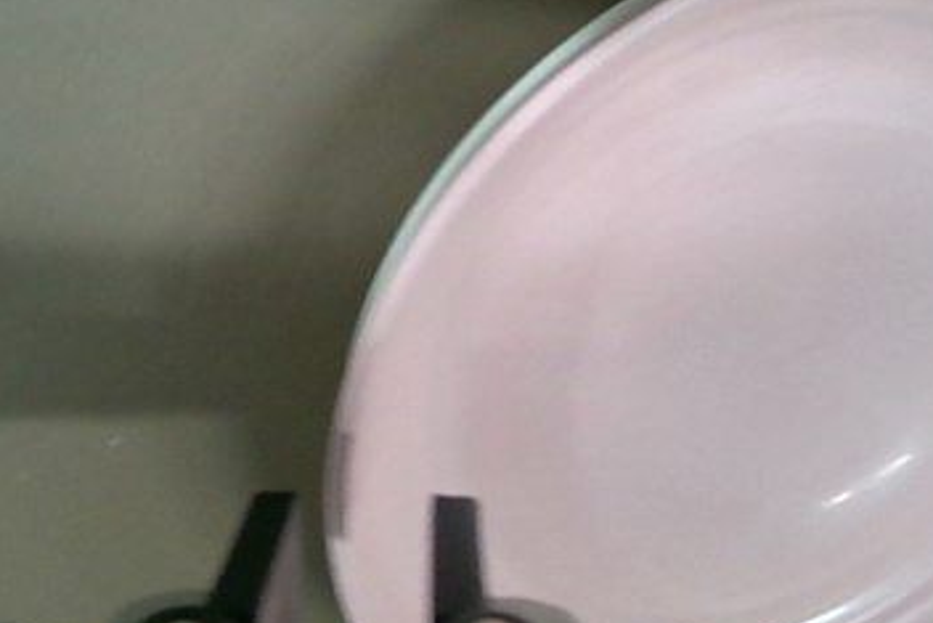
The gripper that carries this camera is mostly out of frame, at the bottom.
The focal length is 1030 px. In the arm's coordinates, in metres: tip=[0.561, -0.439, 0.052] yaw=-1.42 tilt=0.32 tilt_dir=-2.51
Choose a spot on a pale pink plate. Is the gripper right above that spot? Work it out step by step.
Pale pink plate: pixel (823, 319)
Where the gripper would land: (352, 518)
Offset right in the picture ~ 0.094 m
Offset up in the picture ~ 0.024 m
Picture right, in the arm's axes = (cos(yaw), sin(yaw)) = (cos(-1.42), sin(-1.42)) = (0.150, -0.989)
Picture up, in the arm's axes = (-sin(yaw), cos(yaw)) = (0.989, 0.150)
Move = offset right * picture right + offset up * picture up = 0.094 * (0.150, -0.989) + 0.024 * (0.989, 0.150) = (0.038, -0.089) m
Goal = tip + move = (0.561, -0.439) + (0.038, -0.089) = (0.599, -0.528) m
Length of the move = sqrt(0.038**2 + (-0.089)**2) = 0.097 m
Lined up (within 0.02 m)? 0.097 >= 0.02, so no
